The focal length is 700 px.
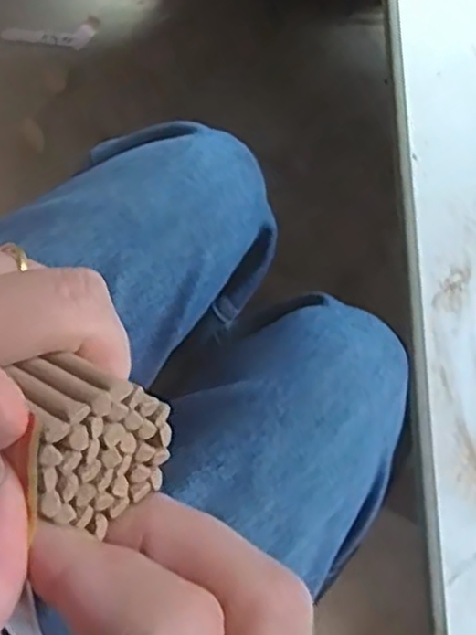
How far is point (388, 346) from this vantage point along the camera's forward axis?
0.434m

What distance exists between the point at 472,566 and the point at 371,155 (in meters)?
0.522

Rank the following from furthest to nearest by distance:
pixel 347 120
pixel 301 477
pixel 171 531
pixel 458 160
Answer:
pixel 347 120 → pixel 458 160 → pixel 301 477 → pixel 171 531

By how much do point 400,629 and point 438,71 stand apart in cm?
63.2

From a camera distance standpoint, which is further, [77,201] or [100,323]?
[77,201]

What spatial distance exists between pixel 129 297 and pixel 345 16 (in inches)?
24.52

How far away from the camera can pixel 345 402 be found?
40.4 centimetres

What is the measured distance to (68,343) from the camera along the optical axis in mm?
148

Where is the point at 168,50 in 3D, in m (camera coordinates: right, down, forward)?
(-0.093, -0.356, 0.890)

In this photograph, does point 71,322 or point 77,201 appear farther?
point 77,201

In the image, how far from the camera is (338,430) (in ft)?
1.313

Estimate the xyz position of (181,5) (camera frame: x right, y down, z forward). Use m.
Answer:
(-0.078, -0.425, 0.904)

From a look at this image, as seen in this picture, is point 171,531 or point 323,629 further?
point 323,629

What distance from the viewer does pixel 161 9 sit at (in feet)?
2.970

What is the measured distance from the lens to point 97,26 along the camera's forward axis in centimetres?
88.3

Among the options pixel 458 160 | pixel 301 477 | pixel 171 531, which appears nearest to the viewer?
pixel 171 531

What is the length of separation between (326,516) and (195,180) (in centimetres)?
20.4

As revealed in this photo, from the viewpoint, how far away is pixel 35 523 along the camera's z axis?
0.450 ft

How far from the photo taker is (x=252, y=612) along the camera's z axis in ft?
0.443

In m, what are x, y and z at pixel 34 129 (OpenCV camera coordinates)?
(-0.259, -0.240, 0.853)

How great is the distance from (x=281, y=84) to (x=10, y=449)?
80.9cm

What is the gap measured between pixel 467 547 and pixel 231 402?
0.154 m

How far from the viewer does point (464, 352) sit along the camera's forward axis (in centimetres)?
43.3
